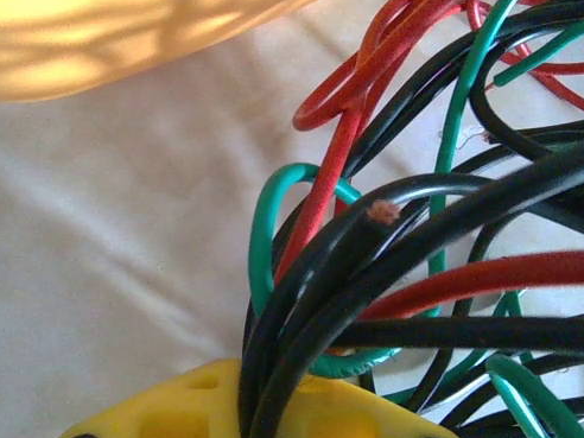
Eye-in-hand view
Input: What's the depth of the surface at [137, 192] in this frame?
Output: around 0.101 m
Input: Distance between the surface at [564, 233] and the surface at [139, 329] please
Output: around 0.123 m
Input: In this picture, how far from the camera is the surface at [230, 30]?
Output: around 0.107 m
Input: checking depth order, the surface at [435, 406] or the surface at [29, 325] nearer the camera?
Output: the surface at [29, 325]
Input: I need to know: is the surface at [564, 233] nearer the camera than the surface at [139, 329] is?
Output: no
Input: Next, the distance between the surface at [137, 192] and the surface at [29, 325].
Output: around 0.035 m
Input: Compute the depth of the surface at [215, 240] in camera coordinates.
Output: around 0.105 m
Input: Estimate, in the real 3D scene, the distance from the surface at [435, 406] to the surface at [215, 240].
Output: around 0.063 m
